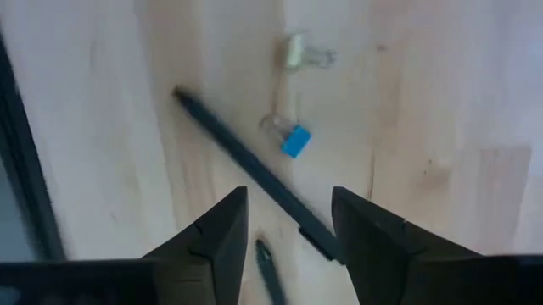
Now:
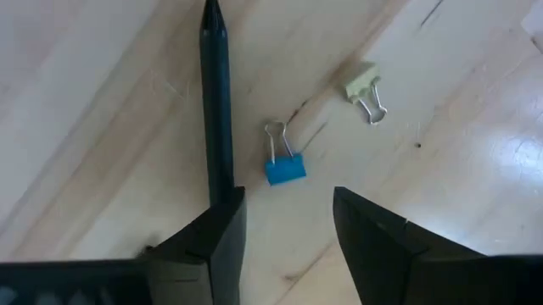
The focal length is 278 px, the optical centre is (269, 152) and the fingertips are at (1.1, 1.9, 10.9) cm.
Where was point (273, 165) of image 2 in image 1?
[286, 145]
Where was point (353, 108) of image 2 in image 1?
[308, 68]
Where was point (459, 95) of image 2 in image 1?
out of view
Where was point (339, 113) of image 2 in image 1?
[302, 78]
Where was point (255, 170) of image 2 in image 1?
[279, 154]
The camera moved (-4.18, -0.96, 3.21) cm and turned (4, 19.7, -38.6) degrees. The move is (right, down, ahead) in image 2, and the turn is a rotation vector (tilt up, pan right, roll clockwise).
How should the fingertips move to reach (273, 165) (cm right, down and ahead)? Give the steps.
Match in image 1: (286, 145)
Lens distortion: small
Corrected for the turn = (286, 145) rotated by (-4, -19.7, 38.6) degrees = (190, 144)
Parallax in x = 190 - 273 = -83 px
Pixels from centre = 190 - 269 = -79 px
Depth = (focal length * move right - pixels from centre * move ahead) / parallax = (278 * (-4.18) - (-79) * 3.21) / (-83) = (-1162.04 - (-253.59)) / (-83) = -908.45 / (-83) = 10.9 cm
Right of the camera = (x - centre x) * depth / focal length = (273 - 269) * 10.9 / 278 = 0.2 cm
Down from the camera = (y - centre y) * depth / focal length = (165 - 152) * 10.9 / 278 = 0.5 cm
Offset = (right, down, depth) - fingertips = (0.2, 0.5, 10.9) - (1.1, 1.9, 10.9) = (-0.9, -1.4, 0.0) cm
Is that point where the fingertips would close? maybe
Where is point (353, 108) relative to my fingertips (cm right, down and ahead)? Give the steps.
Match in image 1: (308, 68)
Lens distortion: small
Corrected for the turn = (308, 68) rotated by (-4, -19.7, 38.6) degrees = (255, 99)
Parallax in x = 255 - 353 = -98 px
Pixels from centre = 255 - 269 = -14 px
Depth = (focal length * move right - pixels from centre * move ahead) / parallax = (278 * (-4.18) - (-14) * 3.21) / (-98) = (-1162.04 - (-44.94)) / (-98) = -1117.1 / (-98) = 11.4 cm
Right of the camera = (x - centre x) * depth / focal length = (353 - 269) * 11.4 / 278 = 3.4 cm
Down from the camera = (y - centre y) * depth / focal length = (108 - 152) * 11.4 / 278 = -1.8 cm
Offset = (right, down, depth) - fingertips = (3.4, -1.8, 11.4) - (1.1, 1.9, 10.9) = (2.3, -3.7, 0.5) cm
Is that point where the fingertips would close? no
